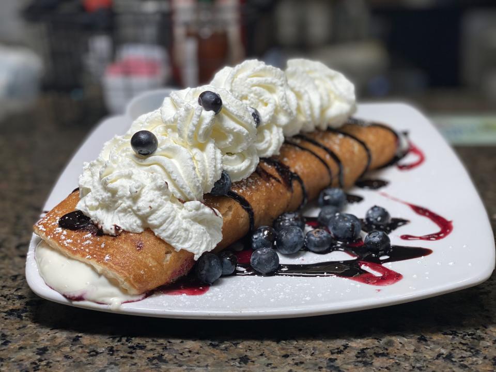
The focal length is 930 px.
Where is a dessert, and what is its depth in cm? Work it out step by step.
Location: (212, 181)
Edges: (39, 268), (354, 108)
Apparent size = √((354 - 39)² + (268 - 108)²) = 353 px
Actual size ≈ 17.1 cm
Depth = focal length × actual size / apparent size = 930 × 17.1 / 353 = 45.1 cm
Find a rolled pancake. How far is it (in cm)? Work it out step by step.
Location: (235, 208)
Edges: (72, 257), (395, 138)
Apparent size = √((395 - 72)² + (257 - 138)²) = 344 px
Actual size ≈ 17.7 cm
Depth = focal length × actual size / apparent size = 930 × 17.7 / 344 = 47.9 cm
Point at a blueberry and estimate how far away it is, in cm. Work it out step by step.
Location: (208, 268)
Edges: (207, 283), (210, 252)
Apparent size = √((210 - 207)² + (283 - 252)²) = 31 px
Actual size ≈ 1.4 cm
Depth = focal length × actual size / apparent size = 930 × 1.4 / 31 = 42.0 cm
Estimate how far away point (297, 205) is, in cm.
51.2
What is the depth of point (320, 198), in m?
0.513
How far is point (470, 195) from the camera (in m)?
0.496
